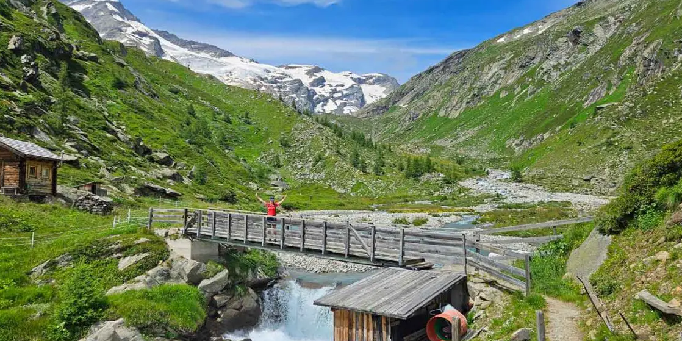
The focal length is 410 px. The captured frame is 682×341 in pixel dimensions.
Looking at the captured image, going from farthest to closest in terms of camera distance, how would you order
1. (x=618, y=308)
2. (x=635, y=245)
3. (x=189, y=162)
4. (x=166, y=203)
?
(x=189, y=162)
(x=166, y=203)
(x=635, y=245)
(x=618, y=308)

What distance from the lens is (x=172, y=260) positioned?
2692 centimetres

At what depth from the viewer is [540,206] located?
205ft

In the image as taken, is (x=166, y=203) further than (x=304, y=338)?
Yes

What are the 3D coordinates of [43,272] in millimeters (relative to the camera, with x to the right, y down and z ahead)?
(-17449, 5978, 23825)

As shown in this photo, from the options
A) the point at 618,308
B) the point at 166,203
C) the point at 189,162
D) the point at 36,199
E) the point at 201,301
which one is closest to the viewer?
the point at 618,308

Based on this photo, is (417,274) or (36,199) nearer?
(417,274)

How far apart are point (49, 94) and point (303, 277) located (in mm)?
57440

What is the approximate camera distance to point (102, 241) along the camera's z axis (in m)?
26.8

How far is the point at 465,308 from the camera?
62.1 ft

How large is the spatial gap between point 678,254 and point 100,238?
30278 millimetres

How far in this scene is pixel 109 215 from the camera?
36477 mm

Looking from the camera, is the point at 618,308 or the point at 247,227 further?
the point at 247,227

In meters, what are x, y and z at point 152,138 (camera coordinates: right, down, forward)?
(-36.21, -6.06, 78.37)

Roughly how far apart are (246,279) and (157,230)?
765 centimetres

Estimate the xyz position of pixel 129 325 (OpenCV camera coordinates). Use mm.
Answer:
(-10496, 7691, 20165)

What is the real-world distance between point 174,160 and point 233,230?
50.1 m

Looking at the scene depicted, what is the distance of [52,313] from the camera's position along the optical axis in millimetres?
19998

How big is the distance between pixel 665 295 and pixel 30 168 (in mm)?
42311

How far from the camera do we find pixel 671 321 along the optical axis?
1006cm

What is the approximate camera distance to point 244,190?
7960 cm

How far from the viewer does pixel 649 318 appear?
10.7 m

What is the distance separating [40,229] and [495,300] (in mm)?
30120
